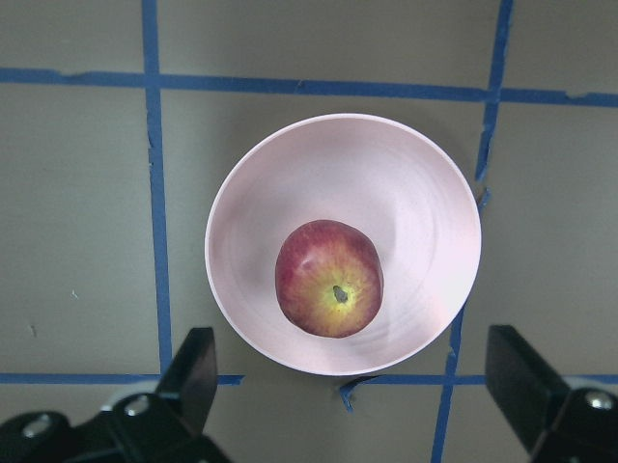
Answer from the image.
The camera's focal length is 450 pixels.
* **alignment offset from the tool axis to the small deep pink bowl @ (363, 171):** right 18 millimetres, up 46 millimetres
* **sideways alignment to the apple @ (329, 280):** left 6 millimetres
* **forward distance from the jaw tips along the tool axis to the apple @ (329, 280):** 114 millimetres
